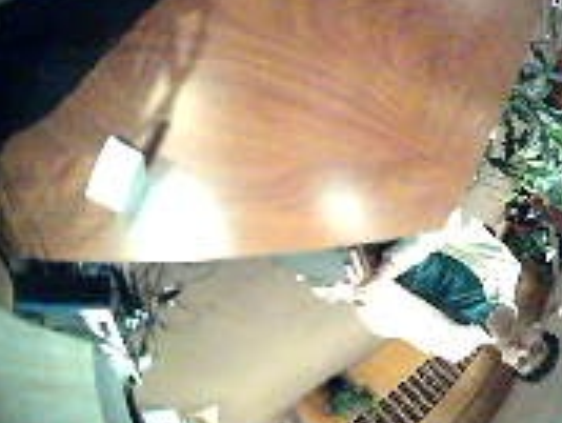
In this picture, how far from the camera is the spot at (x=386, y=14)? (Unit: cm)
11.5 cm

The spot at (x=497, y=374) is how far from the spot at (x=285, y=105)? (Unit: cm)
649.8 cm

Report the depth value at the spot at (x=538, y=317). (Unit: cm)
348.9 cm

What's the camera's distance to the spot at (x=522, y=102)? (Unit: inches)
15.3 in

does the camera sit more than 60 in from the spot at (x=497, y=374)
yes

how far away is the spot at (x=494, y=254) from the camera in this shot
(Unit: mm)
577 mm

